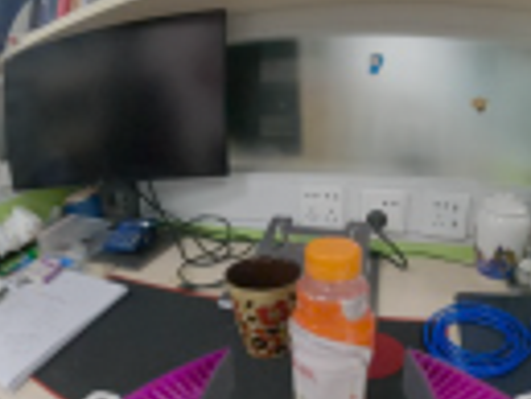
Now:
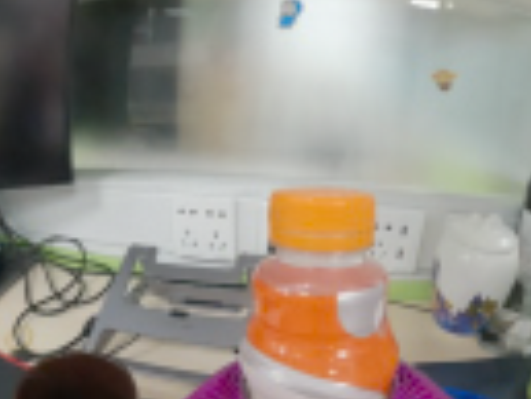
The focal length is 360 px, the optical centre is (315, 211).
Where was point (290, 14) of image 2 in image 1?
[376, 64]
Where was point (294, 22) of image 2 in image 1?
[379, 70]
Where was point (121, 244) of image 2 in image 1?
[260, 219]
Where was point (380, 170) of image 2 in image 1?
[440, 167]
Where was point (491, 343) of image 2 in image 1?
[515, 284]
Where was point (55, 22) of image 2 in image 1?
[211, 65]
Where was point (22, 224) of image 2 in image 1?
[174, 207]
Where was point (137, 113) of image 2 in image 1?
[268, 129]
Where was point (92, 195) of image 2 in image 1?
[240, 184]
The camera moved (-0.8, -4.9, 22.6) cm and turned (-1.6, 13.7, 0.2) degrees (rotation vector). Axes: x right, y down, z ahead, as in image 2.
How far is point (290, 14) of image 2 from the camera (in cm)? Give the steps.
In image 1: (376, 64)
Lens distortion: too large to triangulate
Depth by eye ≈ 38.3 cm
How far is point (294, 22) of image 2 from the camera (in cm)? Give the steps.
In image 1: (379, 70)
Lens distortion: too large to triangulate
Depth by eye ≈ 38.7 cm
